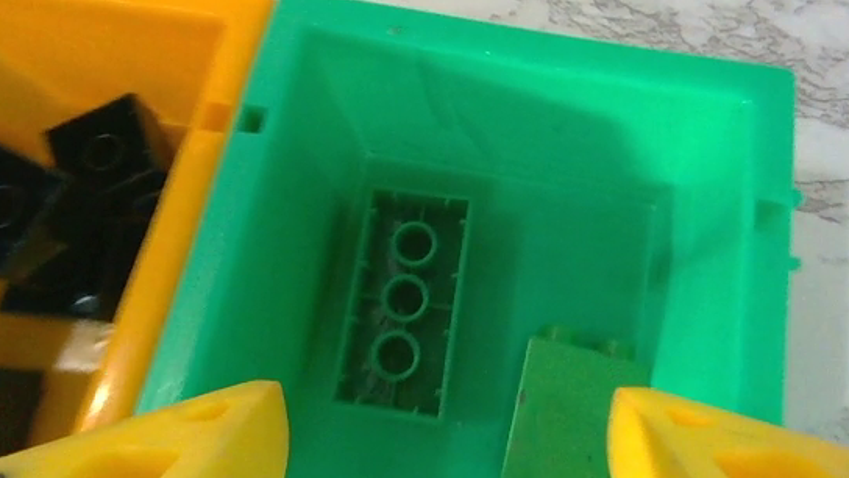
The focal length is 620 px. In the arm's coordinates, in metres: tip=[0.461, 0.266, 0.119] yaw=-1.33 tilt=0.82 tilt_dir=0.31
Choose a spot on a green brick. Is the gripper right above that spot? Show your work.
Green brick: pixel (403, 300)
Where the gripper would land: (473, 424)
Error right in the picture ~ -0.020 m
Error up in the picture ~ 0.035 m
Picture right, in the arm's axes = (cos(yaw), sin(yaw)) = (cos(-1.33), sin(-1.33)) = (0.238, -0.971)
Picture up, in the arm's axes = (-sin(yaw), cos(yaw)) = (0.971, 0.238)
Move = error right * picture right + error up * picture up = -0.020 * (0.238, -0.971) + 0.035 * (0.971, 0.238) = (0.029, 0.028) m
Target = tip + move = (0.461, 0.266) + (0.029, 0.028) = (0.490, 0.294) m
Length of the move = sqrt(0.029**2 + 0.028**2) = 0.040 m
Lined up (within 0.02 m)? 0.040 >= 0.02, so no
